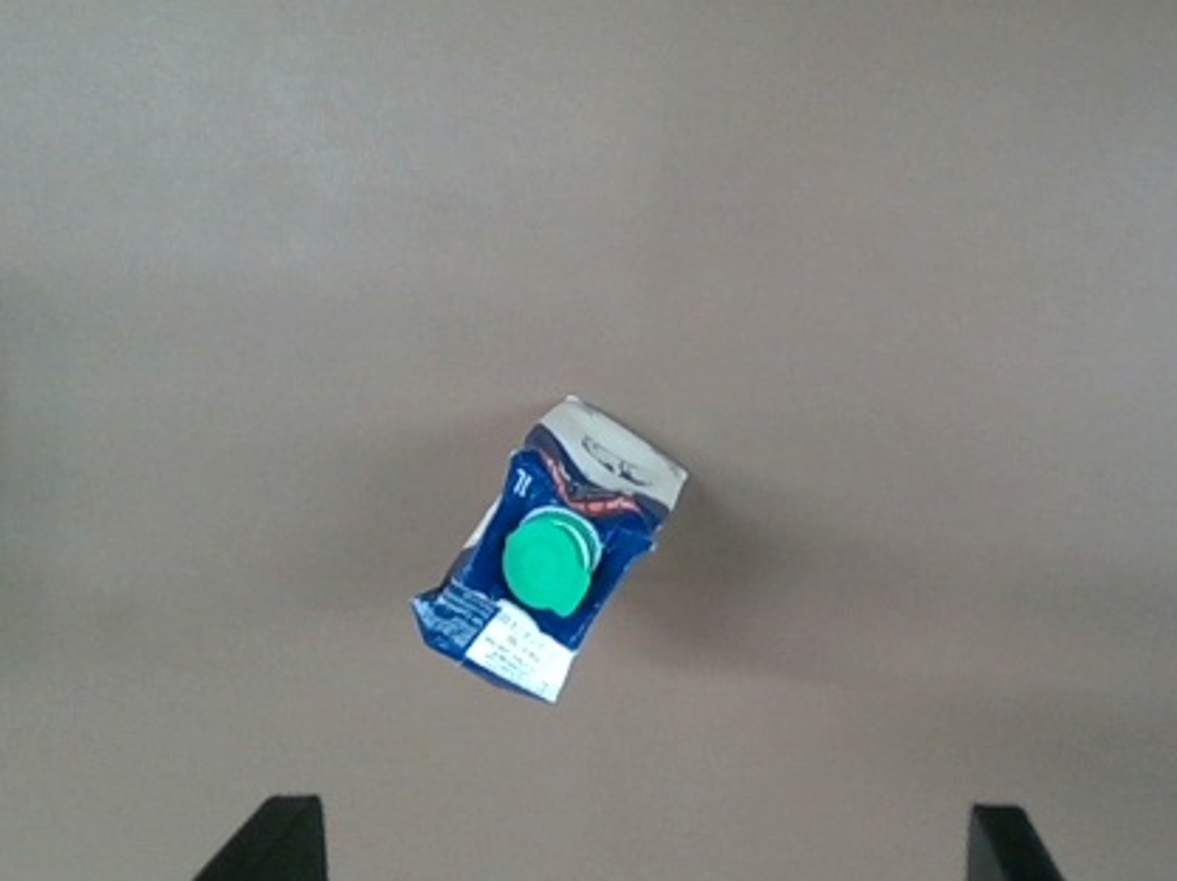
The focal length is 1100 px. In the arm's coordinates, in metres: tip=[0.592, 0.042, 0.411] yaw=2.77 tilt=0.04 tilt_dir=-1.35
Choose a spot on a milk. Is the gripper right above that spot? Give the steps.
Milk: pixel (548, 554)
Where the gripper would land: (719, 482)
Offset right in the image ≈ -0.054 m
Offset up in the image ≈ 0.000 m
Image right, in the arm's axes = (cos(yaw), sin(yaw)) = (cos(2.77), sin(2.77)) = (-0.932, 0.363)
Image up, in the arm's axes = (-sin(yaw), cos(yaw)) = (-0.363, -0.932)
Move = offset right · image right + offset up · image up = -0.054 · (-0.932, 0.363) + 0.000 · (-0.363, -0.932) = (0.050, -0.020) m
New position = tip + move = (0.592, 0.042) + (0.050, -0.020) = (0.642, 0.022) m
Distance to move = √(0.050² + (-0.020)²) = 0.054 m
Lined up (within 0.02 m)? 0.054 ≥ 0.02, so no
